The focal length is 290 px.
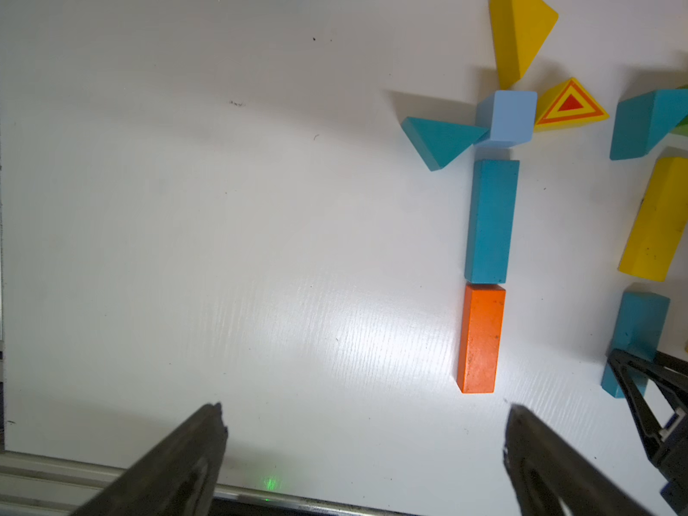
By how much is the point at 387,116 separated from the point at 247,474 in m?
0.328

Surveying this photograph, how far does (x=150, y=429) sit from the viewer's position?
278mm

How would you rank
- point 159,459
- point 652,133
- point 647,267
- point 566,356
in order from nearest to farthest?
point 159,459 < point 652,133 < point 647,267 < point 566,356

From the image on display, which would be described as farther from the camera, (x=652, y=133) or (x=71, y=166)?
(x=71, y=166)

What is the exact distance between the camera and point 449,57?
20.8 cm

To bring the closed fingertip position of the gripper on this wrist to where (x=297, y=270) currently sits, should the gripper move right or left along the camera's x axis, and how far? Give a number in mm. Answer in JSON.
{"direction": "left", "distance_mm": 45}

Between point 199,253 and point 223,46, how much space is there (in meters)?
0.145

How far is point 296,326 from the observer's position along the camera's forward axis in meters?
0.253

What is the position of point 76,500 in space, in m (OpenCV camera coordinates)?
(-0.251, 0.214, 0.292)

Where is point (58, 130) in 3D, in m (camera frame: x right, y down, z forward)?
(-0.210, -0.088, 0.229)

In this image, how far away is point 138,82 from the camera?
8.68 inches

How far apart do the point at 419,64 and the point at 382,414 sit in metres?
0.279

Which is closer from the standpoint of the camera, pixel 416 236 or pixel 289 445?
pixel 416 236

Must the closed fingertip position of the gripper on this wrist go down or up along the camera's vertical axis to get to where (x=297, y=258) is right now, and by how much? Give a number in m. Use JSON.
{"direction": "up", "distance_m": 0.050}

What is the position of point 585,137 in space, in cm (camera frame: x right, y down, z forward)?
(19.3, -9.0, 21.5)

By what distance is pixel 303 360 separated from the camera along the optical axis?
25.9 centimetres

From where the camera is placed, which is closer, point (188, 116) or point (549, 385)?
point (188, 116)

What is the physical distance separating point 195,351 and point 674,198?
0.411 meters

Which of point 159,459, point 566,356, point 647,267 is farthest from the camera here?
point 566,356

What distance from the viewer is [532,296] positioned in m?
0.241

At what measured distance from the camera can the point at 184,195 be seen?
23.5 centimetres

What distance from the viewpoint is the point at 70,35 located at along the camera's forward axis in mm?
216

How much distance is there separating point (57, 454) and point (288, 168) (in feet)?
1.071

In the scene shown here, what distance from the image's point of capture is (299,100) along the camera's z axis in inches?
8.59

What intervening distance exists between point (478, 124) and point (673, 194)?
0.539 feet

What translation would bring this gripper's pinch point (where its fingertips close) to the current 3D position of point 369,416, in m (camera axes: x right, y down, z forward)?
(0.017, 0.089, 0.173)

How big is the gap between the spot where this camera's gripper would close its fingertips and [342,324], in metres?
0.157
